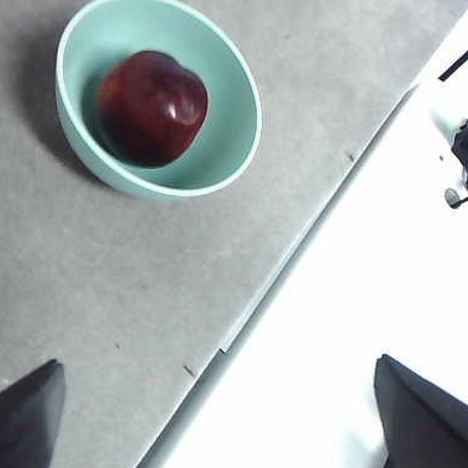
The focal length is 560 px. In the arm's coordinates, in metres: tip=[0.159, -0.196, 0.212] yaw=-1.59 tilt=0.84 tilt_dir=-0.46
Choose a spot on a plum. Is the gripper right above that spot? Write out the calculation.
Plum: pixel (151, 106)
Spot straight below the gripper: (60, 427)
Offset right in the picture ≈ 0.019 m
Offset up in the picture ≈ 0.158 m
Picture right, in the arm's axes = (cos(yaw), sin(yaw)) = (cos(-1.59), sin(-1.59)) = (-0.019, -1.000)
Picture up, in the arm's axes = (-sin(yaw), cos(yaw)) = (1.000, -0.019)
Move = offset right · picture right + offset up · picture up = 0.019 · (-0.019, -1.000) + 0.158 · (1.000, -0.019) = (0.158, -0.022) m
Goal = tip + move = (0.159, -0.196) + (0.158, -0.022) = (0.317, -0.218) m
Distance to move = √(0.158² + (-0.022)²) = 0.160 m
Lined up (within 0.02 m)? 0.160 ≥ 0.02, so no
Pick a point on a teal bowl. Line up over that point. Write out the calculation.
Teal bowl: pixel (230, 151)
Spot straight below the gripper: (60, 427)
Offset right in the picture ≈ 0.077 m
Offset up in the picture ≈ 0.159 m
Picture right, in the arm's axes = (cos(yaw), sin(yaw)) = (cos(-1.59), sin(-1.59)) = (-0.019, -1.000)
Picture up, in the arm's axes = (-sin(yaw), cos(yaw)) = (1.000, -0.019)
Move = offset right · picture right + offset up · picture up = 0.077 · (-0.019, -1.000) + 0.159 · (1.000, -0.019) = (0.158, -0.080) m
Goal = tip + move = (0.159, -0.196) + (0.158, -0.080) = (0.317, -0.276) m
Distance to move = √(0.158² + (-0.080)²) = 0.177 m
Lined up already (within 0.02 m)? 0.177 ≥ 0.02, so no
